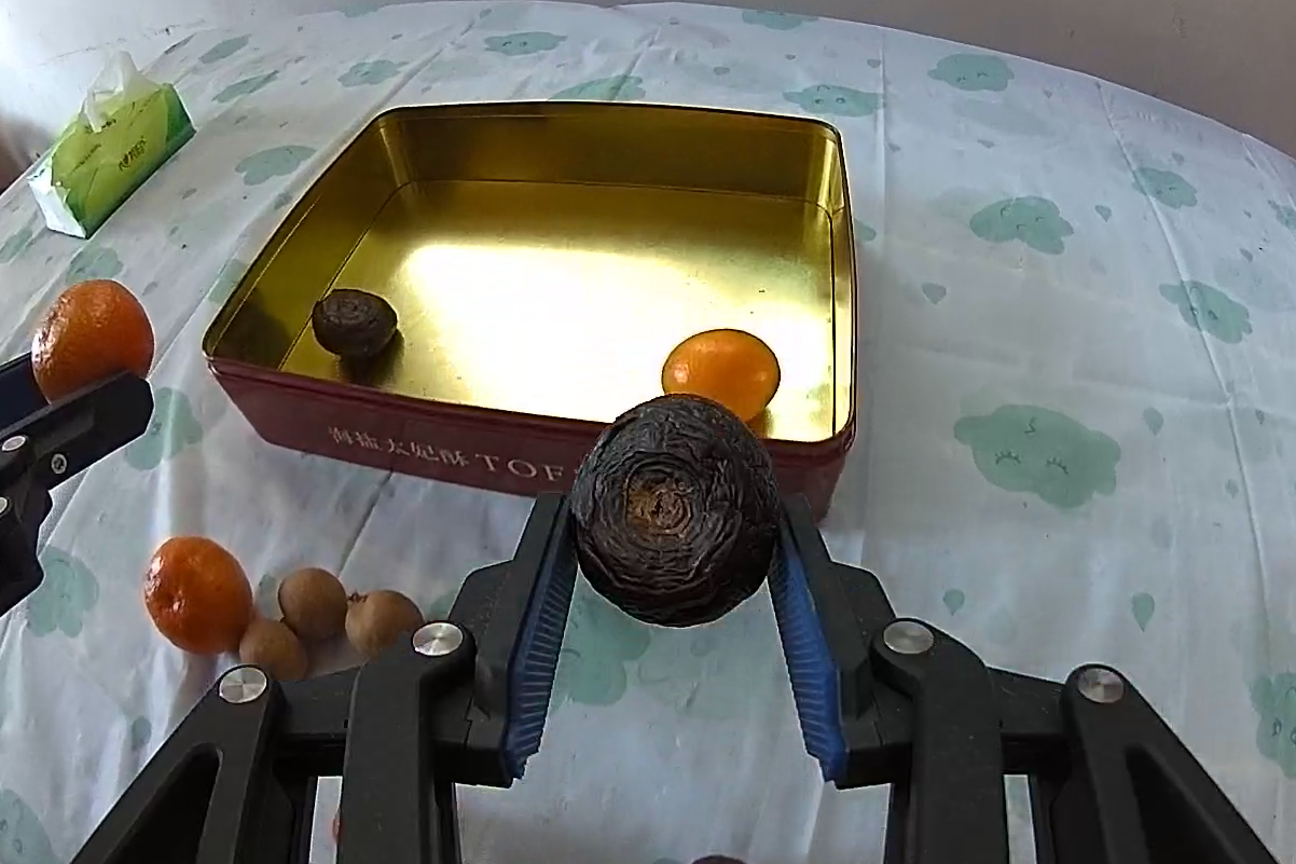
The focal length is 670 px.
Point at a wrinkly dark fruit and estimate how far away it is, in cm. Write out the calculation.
Pixel: (675, 504)
Endpoints: (656, 400), (693, 623)
Span in pixels = sqrt((693 - 656)^2 + (623 - 400)^2) = 226 px
Physical span: about 3.8 cm
Distance = focal length * physical span / span in pixels = 670 * 3.8 / 226 = 11.3 cm
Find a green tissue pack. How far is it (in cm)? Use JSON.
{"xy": [131, 124], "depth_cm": 36.0}
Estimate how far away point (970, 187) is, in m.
0.334
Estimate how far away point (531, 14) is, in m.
0.506
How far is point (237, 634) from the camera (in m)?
0.171
